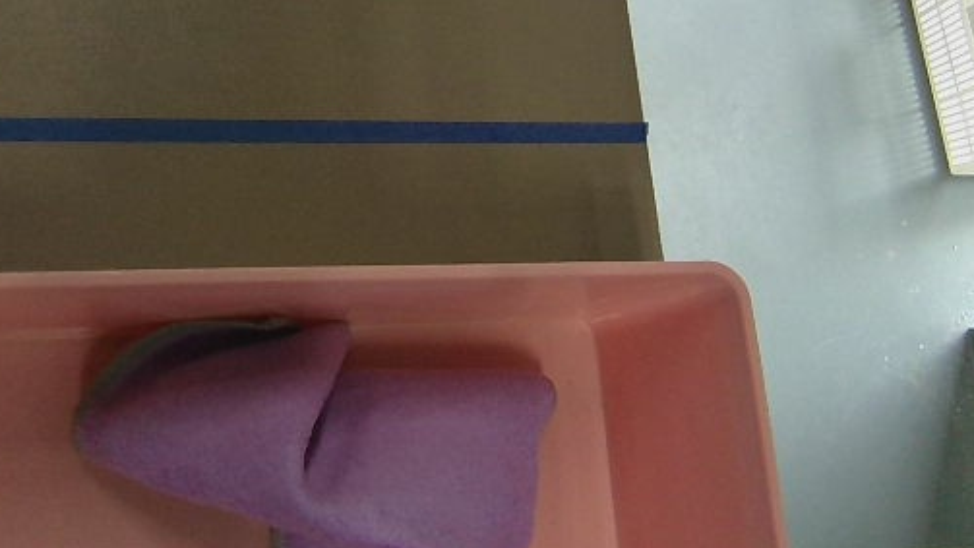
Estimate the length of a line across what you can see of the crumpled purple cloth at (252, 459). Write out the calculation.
True span: about 17.4 cm
Edge pixels: (77, 428), (532, 511)
Span in pixels = sqrt((532 - 77)^2 + (511 - 428)^2) = 463 px
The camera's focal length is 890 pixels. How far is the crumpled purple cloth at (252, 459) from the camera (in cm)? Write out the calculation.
Depth = focal length * true span / span in pixels = 890 * 17.4 / 463 = 33.4 cm
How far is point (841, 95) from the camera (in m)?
1.62
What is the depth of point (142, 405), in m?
0.32
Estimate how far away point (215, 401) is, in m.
0.31
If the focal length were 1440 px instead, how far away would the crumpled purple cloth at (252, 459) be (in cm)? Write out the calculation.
Depth = focal length * true span / span in pixels = 1440 * 17.4 / 463 = 54.1 cm
